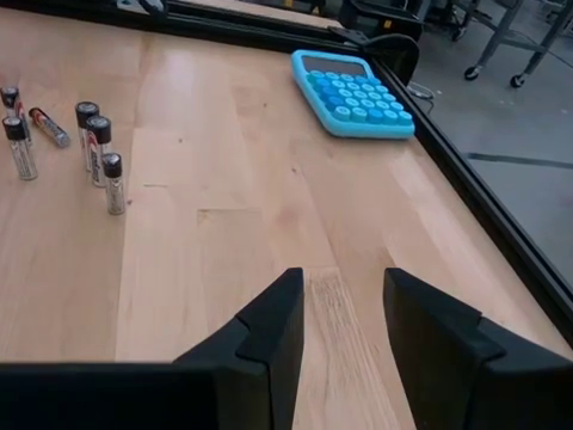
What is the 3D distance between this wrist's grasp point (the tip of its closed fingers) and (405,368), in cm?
2.9

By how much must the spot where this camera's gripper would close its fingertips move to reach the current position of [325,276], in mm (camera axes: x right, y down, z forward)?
(10, 23, 155)

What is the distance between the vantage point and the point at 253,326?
7.1 centimetres

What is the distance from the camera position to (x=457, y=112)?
8.766ft

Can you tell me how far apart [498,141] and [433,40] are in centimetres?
183.6

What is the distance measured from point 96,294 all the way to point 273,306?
0.174 meters

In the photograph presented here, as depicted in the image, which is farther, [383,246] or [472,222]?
[472,222]

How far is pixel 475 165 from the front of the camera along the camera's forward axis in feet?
7.184

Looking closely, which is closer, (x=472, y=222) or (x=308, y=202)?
(x=308, y=202)

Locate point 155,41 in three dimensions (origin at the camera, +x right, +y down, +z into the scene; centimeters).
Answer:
(-15.3, -20.4, 46.2)

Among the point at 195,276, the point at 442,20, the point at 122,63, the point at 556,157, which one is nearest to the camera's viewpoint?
the point at 195,276

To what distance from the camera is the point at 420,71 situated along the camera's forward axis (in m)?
3.117

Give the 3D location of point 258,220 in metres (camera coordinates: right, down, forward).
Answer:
(-0.020, 0.004, 0.288)

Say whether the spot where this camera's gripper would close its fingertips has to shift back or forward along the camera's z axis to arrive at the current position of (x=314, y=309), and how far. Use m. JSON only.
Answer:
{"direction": "forward", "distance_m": 0.134}

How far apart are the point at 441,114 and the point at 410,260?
102.11 inches

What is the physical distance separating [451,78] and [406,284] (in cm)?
354.5

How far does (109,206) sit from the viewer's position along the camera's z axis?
0.259 meters

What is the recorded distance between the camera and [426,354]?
74 millimetres

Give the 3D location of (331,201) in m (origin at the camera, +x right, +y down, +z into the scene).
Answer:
(0.038, -0.011, 0.323)

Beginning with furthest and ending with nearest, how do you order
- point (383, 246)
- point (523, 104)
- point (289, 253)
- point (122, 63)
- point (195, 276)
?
point (523, 104)
point (122, 63)
point (383, 246)
point (289, 253)
point (195, 276)

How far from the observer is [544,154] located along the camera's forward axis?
252.6cm

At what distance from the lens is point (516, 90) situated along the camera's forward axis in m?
3.363

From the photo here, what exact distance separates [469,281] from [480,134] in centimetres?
255.5

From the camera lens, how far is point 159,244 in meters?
0.252

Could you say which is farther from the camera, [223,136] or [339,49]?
[339,49]

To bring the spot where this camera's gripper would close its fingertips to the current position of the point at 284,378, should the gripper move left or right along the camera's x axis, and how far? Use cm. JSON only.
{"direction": "left", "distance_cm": 1.7}

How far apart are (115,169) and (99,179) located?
43 mm
